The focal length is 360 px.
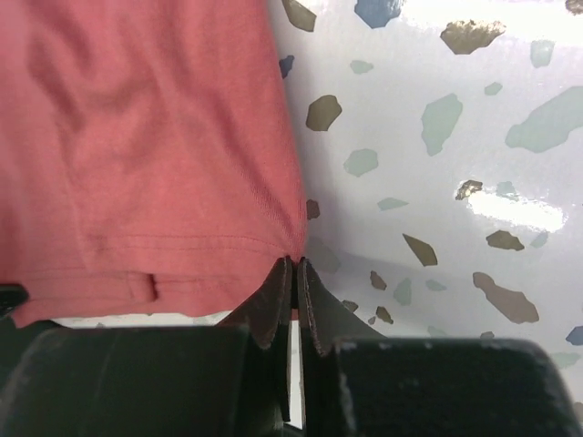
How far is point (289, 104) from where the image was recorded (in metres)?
0.146

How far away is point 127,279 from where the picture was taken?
0.204 meters

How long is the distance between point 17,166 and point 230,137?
14.1 centimetres

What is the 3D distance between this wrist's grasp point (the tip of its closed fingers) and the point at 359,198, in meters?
0.039

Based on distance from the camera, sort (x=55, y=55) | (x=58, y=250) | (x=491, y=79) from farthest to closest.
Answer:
(x=58, y=250)
(x=55, y=55)
(x=491, y=79)

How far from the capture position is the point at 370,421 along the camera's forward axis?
2.9cm

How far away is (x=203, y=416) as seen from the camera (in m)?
0.029

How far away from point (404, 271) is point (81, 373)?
0.464ft

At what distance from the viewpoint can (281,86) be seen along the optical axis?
0.459ft

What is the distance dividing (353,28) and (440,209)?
0.076 metres

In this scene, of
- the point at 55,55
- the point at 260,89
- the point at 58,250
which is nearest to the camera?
the point at 260,89

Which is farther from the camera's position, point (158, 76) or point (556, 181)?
point (158, 76)

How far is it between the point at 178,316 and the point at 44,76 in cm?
14.3

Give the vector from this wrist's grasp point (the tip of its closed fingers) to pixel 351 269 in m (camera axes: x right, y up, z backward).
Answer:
(0.025, -0.003, -0.015)

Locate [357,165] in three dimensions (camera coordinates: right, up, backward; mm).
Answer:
(24, 24, -146)

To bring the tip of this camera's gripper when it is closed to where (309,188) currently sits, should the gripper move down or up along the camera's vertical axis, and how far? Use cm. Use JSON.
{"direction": "up", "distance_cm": 3.4}

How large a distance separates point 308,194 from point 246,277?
0.053 metres

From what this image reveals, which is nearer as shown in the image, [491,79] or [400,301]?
[491,79]

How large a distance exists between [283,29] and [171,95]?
0.055 m

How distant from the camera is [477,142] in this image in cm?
12.9

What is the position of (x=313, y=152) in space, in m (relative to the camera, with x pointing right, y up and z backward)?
(0.006, 0.030, -0.150)

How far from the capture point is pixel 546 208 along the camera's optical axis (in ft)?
0.425

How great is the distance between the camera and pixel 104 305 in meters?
0.219

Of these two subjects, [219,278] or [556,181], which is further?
[219,278]

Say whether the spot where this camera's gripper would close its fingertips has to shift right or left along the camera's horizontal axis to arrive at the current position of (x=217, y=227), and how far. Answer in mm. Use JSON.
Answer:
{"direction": "left", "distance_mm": 38}

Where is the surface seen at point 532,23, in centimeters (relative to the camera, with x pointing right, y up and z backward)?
(7.4, 6.4, -11.2)

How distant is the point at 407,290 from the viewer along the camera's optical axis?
6.25 inches
